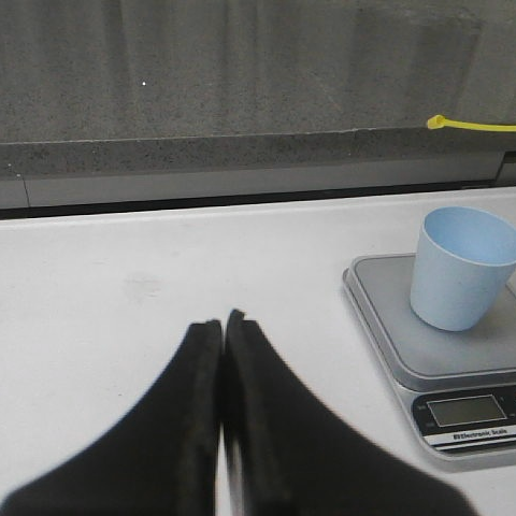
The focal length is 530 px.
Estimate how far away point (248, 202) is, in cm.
66.0
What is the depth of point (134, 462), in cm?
6.4
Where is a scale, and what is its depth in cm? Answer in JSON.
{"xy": [481, 389], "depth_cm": 41.1}
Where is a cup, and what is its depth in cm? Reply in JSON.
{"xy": [471, 249], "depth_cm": 43.8}
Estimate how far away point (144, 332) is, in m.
0.47
